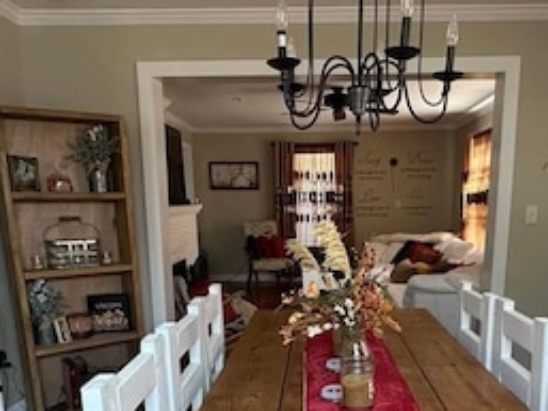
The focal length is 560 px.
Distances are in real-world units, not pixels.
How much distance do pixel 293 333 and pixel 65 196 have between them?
2.15 m

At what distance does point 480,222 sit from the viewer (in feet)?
22.1

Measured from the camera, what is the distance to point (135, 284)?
349 cm

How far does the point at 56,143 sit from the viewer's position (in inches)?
137

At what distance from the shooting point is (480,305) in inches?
76.2

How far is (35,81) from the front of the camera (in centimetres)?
370

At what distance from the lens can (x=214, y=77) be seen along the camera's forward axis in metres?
3.73

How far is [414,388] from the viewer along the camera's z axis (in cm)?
146

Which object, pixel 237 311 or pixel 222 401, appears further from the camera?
pixel 237 311

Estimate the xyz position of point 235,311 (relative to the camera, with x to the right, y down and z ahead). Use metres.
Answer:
(-0.35, 1.05, 5.28)

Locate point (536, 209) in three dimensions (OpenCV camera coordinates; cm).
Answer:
(161, 5, 341)

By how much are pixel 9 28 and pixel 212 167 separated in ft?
16.6

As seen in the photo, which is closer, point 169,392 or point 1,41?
point 169,392

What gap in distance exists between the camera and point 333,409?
4.27ft

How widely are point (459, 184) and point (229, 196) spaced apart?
11.0 feet

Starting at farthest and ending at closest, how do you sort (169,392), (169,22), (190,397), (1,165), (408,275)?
1. (408,275)
2. (169,22)
3. (1,165)
4. (190,397)
5. (169,392)

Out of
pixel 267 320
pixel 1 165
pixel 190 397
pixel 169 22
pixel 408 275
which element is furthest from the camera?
pixel 408 275

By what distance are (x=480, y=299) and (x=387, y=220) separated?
6.70 meters

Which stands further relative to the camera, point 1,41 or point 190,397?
point 1,41

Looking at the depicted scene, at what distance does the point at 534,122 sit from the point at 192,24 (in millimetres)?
2077

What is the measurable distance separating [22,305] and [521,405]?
2584 millimetres

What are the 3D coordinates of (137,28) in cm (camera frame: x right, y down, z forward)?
(-77, -95, 364)

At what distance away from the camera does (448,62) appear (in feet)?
5.21
